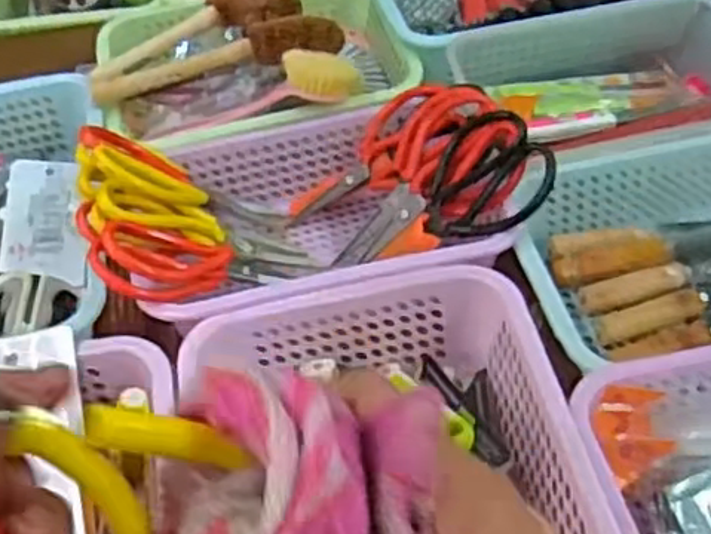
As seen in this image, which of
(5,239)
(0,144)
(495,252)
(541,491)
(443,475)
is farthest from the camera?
(0,144)

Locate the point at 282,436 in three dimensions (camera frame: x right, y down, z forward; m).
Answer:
(-0.018, 0.041, 0.229)

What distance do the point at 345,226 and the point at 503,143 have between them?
172 millimetres

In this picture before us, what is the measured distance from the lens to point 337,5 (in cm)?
100.6

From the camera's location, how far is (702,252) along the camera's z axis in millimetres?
780

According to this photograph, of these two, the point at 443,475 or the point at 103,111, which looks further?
the point at 103,111

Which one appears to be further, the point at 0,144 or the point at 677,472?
the point at 0,144

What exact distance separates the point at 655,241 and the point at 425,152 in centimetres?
20.4

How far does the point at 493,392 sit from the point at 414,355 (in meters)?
0.066

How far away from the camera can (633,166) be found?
77.7 cm

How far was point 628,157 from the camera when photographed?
77.5 centimetres

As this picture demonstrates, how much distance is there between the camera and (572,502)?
1.896ft

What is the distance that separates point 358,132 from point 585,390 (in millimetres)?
347

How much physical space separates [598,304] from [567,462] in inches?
7.61

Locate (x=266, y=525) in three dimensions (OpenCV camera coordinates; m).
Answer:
(-0.021, 0.061, 0.222)

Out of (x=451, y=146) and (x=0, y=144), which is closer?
(x=451, y=146)

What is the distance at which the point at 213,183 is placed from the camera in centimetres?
83.9

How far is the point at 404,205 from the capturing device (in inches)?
30.47

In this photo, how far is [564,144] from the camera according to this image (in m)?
0.812

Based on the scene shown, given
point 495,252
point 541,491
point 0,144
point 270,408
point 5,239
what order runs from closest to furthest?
point 270,408, point 541,491, point 495,252, point 5,239, point 0,144

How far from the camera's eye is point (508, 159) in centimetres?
73.1

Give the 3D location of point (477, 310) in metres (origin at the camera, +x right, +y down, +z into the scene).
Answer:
(0.091, 0.032, 0.698)

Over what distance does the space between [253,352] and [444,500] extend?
43.7cm
